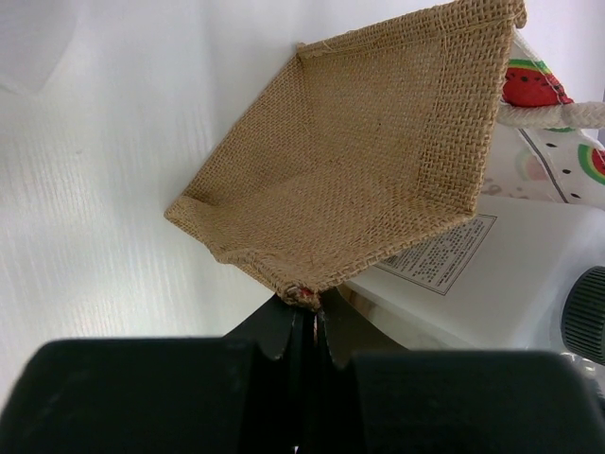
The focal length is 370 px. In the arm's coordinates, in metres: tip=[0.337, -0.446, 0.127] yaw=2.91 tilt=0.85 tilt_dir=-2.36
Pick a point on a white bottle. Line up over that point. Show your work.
White bottle: pixel (488, 286)
Going straight down, the gripper lands at: (228, 232)
Error right in the picture ≈ 0.073 m
Error up in the picture ≈ -0.010 m
Picture right, in the arm's axes = (cos(yaw), sin(yaw)) = (cos(2.91), sin(2.91)) = (-0.973, 0.230)
Picture up, in the arm's axes = (-sin(yaw), cos(yaw)) = (-0.230, -0.973)
Move = error right · picture right + error up · picture up = 0.073 · (-0.973, 0.230) + (-0.010) · (-0.230, -0.973) = (-0.069, 0.027) m
Target = tip + move = (0.337, -0.446) + (-0.069, 0.027) = (0.268, -0.419) m
Distance to move = √((-0.069)² + 0.027²) = 0.074 m
Lined up already (within 0.02 m)? 0.074 ≥ 0.02, so no
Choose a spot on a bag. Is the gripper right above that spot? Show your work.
Bag: pixel (354, 161)
Going straight down, the gripper lands at: (228, 232)
Error right in the picture ≈ 0.031 m
Error up in the picture ≈ 0.044 m
Picture right, in the arm's axes = (cos(yaw), sin(yaw)) = (cos(2.91), sin(2.91)) = (-0.973, 0.230)
Picture up, in the arm's axes = (-sin(yaw), cos(yaw)) = (-0.230, -0.973)
Move = error right · picture right + error up · picture up = 0.031 · (-0.973, 0.230) + 0.044 · (-0.230, -0.973) = (-0.040, -0.036) m
Target = tip + move = (0.337, -0.446) + (-0.040, -0.036) = (0.297, -0.482) m
Distance to move = √((-0.040)² + (-0.036)²) = 0.054 m
Lined up (within 0.02 m)? 0.054 ≥ 0.02, so no
